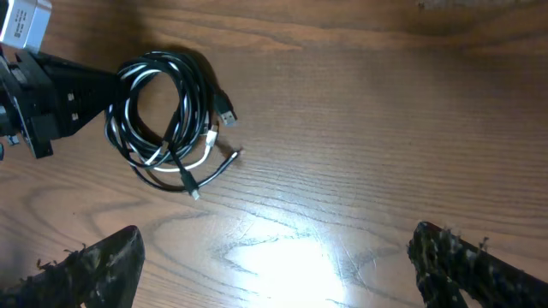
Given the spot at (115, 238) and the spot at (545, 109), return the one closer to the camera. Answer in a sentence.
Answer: When the spot at (115, 238) and the spot at (545, 109) are compared by distance to the camera, the closer is the spot at (115, 238).
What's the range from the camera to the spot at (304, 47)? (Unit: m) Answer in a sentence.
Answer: The distance from the camera to the spot at (304, 47) is 0.269 metres.
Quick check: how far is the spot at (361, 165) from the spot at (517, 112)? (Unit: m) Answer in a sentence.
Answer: Measured in 3D, the distance from the spot at (361, 165) to the spot at (517, 112) is 0.130 metres.
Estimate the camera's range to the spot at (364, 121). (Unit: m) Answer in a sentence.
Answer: From the lens, the spot at (364, 121) is about 0.259 metres away.
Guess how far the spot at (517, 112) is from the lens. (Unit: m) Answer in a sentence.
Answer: In camera coordinates, the spot at (517, 112) has a depth of 0.225 metres.
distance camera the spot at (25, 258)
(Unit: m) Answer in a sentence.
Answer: The estimated depth of the spot at (25, 258) from the camera is 0.400 metres.
